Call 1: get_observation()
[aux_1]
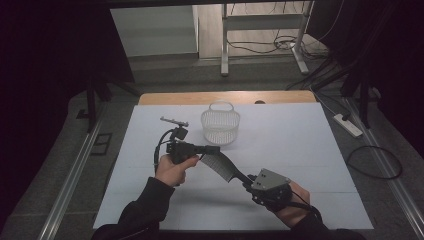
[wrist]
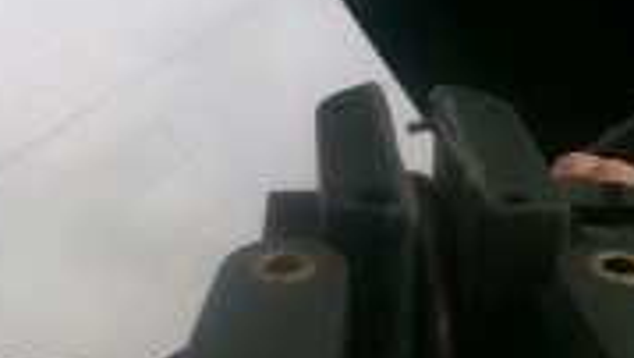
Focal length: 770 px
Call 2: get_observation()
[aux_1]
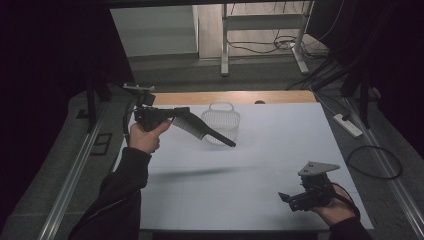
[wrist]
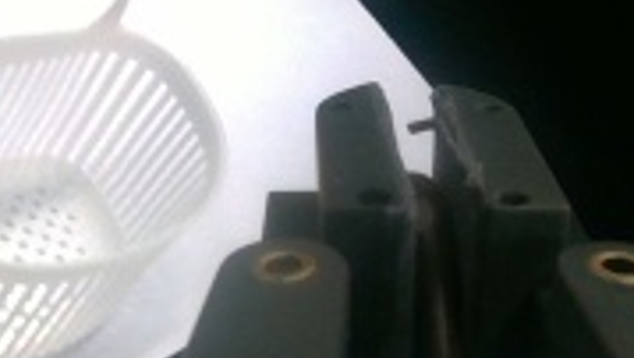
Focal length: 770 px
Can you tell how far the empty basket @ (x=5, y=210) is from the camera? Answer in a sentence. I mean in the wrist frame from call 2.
The distance from the camera to the empty basket @ (x=5, y=210) is 345 millimetres.
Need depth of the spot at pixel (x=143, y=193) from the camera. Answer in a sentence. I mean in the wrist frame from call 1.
The spot at pixel (x=143, y=193) sits 313 millimetres from the camera.
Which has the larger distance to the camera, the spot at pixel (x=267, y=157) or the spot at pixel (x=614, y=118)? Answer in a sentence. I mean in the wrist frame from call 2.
Measured from the camera, the farther of the spot at pixel (x=267, y=157) and the spot at pixel (x=614, y=118) is the spot at pixel (x=614, y=118).
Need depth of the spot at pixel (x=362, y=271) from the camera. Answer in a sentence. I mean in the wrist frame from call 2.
Measured from the camera, the spot at pixel (x=362, y=271) is 89 millimetres away.
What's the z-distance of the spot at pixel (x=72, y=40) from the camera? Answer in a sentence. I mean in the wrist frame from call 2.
The distance between the camera and the spot at pixel (x=72, y=40) comes out to 304 millimetres.
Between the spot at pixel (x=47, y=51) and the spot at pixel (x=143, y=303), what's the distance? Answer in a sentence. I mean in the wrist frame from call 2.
A string stretched from the spot at pixel (x=47, y=51) to the spot at pixel (x=143, y=303) would measure 125 millimetres.
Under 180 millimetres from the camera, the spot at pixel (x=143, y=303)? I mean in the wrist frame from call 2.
nope
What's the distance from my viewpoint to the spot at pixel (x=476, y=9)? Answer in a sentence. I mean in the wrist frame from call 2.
The camera sees the spot at pixel (x=476, y=9) at a depth of 1246 millimetres.
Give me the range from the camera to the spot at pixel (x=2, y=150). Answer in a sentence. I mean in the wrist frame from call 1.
The spot at pixel (x=2, y=150) appears at a camera distance of 269 millimetres.
